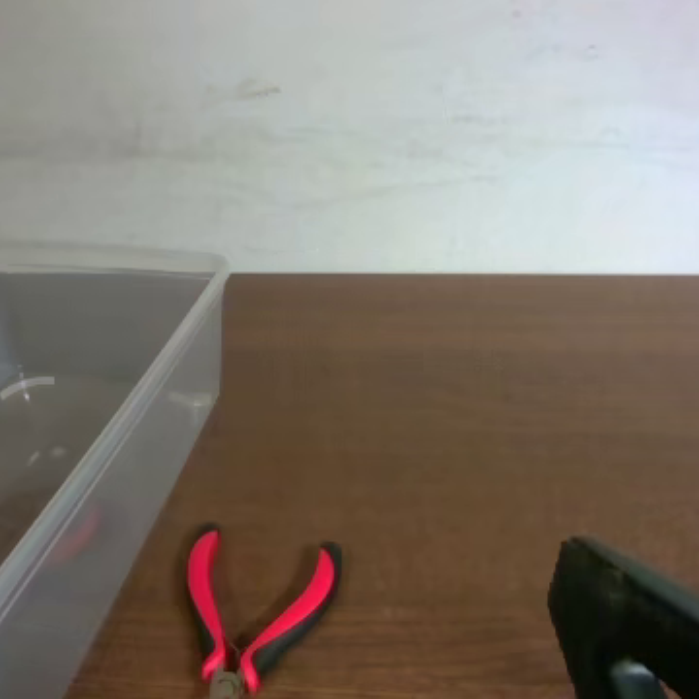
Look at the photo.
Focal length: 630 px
Q1. Does the end effector need a leftward or rightward shift to align with the pliers?
A1. Right

Q2. by how far is the pliers above or below the gripper axis in the wrist cam image
I need it in inches.
A2. 6.0 inches down

Q3. how far do I still have to push forward to be even with the pliers
I need it in inches.
A3. About 4.7 inches

